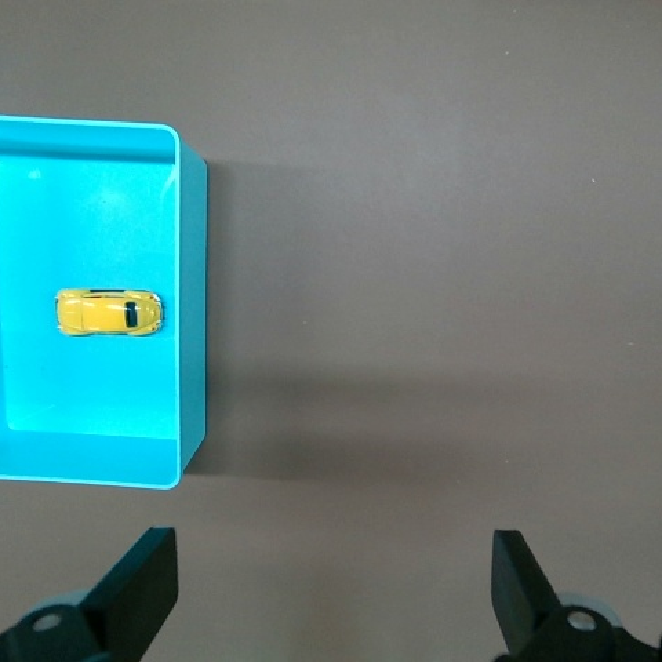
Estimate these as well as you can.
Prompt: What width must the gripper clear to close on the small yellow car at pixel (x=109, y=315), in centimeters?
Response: Approximately 4.3 centimeters.

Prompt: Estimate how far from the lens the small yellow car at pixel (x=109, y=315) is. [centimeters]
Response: Approximately 53.2 centimeters.

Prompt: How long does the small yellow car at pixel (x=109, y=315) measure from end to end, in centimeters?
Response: Approximately 10.4 centimeters.

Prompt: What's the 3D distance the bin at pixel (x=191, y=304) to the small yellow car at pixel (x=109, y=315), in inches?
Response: Approximately 3.8 inches.

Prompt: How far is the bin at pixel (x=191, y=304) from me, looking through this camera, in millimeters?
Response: Approximately 504 millimeters.

